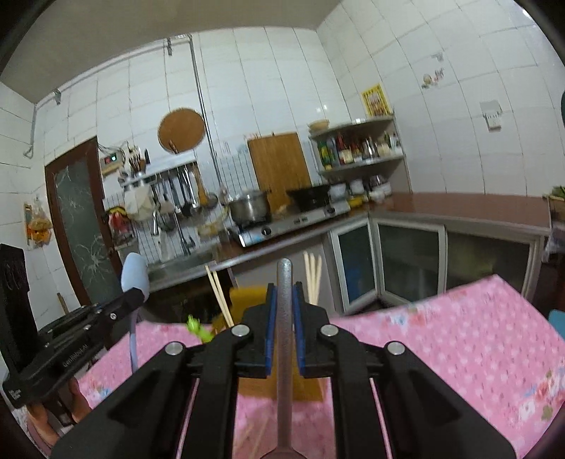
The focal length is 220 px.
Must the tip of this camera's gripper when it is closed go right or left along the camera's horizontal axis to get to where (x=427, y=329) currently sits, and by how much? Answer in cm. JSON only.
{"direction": "right", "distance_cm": 26.1}

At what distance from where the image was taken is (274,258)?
46.22 inches

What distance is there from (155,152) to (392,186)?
75.53 inches

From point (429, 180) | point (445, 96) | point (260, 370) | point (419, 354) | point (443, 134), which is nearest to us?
point (260, 370)

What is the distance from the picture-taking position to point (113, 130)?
1.156 meters

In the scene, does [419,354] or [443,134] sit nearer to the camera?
[419,354]

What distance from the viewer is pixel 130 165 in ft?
3.968

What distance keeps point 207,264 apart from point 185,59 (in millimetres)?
1697

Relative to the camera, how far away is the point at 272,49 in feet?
4.943

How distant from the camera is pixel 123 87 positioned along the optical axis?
111.2 cm

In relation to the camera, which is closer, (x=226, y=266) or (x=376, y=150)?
(x=226, y=266)

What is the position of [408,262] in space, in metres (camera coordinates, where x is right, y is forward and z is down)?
(0.738, 1.127, 0.180)

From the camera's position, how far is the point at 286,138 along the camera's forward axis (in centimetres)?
163.8

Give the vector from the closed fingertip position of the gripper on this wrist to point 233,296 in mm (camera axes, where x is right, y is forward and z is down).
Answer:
(-75, 179, 59)

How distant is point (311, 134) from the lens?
1.693m

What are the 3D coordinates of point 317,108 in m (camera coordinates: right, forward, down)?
(0.310, 1.729, -1.114)

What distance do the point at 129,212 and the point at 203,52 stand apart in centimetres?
145.9

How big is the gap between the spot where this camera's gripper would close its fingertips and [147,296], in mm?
143

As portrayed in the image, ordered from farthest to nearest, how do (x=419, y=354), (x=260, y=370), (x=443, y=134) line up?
(x=443, y=134), (x=419, y=354), (x=260, y=370)

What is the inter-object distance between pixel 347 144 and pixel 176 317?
1.796 metres

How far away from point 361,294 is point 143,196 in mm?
1613

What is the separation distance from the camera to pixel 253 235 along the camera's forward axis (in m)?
1.132

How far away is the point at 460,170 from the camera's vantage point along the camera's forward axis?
1042mm

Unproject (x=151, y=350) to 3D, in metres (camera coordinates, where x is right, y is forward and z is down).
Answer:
(-0.332, 0.415, 0.300)

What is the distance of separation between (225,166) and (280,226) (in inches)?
27.49

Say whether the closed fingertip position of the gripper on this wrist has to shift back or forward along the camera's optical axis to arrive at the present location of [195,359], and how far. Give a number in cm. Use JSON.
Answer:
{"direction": "back", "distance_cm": 6.7}

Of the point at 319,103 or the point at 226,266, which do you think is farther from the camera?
the point at 319,103
